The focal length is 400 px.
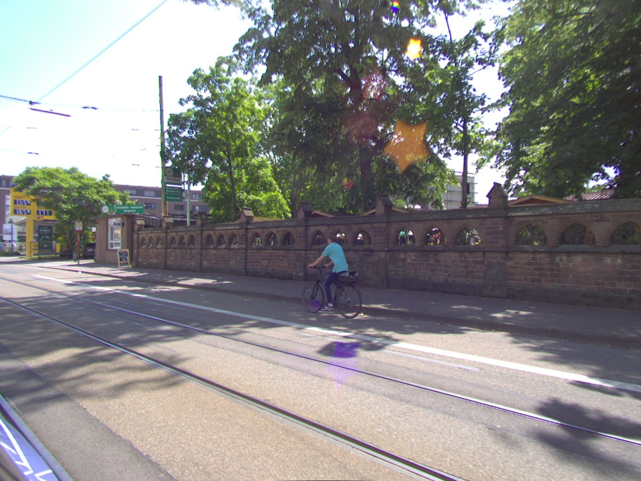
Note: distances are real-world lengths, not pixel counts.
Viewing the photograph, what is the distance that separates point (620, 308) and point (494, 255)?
9.10 feet

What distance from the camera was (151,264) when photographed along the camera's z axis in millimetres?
22780

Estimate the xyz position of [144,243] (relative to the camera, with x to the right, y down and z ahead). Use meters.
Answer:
(-10.54, 0.17, 24.11)

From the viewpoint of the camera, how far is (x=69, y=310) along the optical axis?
936 cm

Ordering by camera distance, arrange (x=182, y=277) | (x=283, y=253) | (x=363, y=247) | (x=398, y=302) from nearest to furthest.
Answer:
(x=398, y=302) < (x=363, y=247) < (x=283, y=253) < (x=182, y=277)

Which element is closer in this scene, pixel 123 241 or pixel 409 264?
pixel 409 264

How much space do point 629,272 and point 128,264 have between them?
2433 cm

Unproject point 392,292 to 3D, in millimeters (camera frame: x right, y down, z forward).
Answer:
(2123, 1460, 11669)

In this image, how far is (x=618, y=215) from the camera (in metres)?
8.37

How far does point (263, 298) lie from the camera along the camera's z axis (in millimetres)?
12021

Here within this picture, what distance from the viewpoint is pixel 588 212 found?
868 centimetres

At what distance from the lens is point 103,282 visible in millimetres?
17442

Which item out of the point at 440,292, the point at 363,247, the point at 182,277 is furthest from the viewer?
the point at 182,277

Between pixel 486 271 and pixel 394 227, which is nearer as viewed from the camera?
pixel 486 271

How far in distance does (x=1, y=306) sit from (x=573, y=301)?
44.2ft

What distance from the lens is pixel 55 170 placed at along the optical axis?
37.9m

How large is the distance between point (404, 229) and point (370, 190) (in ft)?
16.2

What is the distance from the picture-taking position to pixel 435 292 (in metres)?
11.0

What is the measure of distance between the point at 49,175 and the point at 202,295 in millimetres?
33873

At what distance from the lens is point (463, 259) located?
1057 centimetres

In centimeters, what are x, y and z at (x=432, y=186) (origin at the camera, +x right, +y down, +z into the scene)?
(596, -280, 2102)

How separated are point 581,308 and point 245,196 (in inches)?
663
